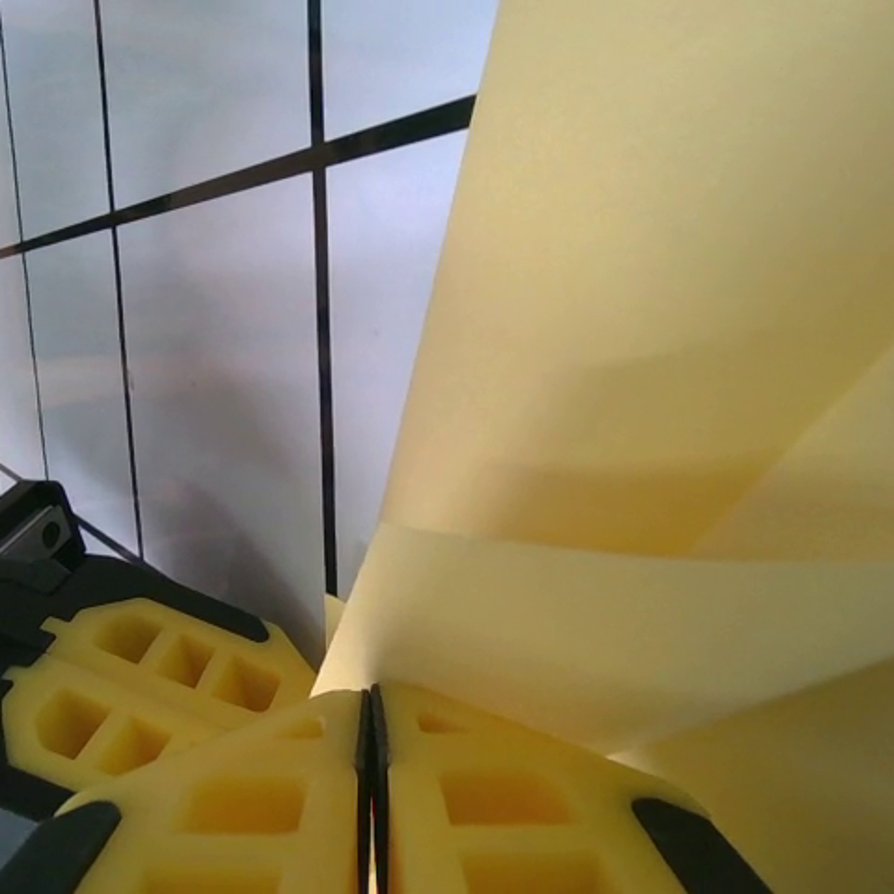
sideways offset of the paper at (693,373) from fingertips (cm): right 3
gripper-frame up/down to the paper at (693,373) (cm): up 5
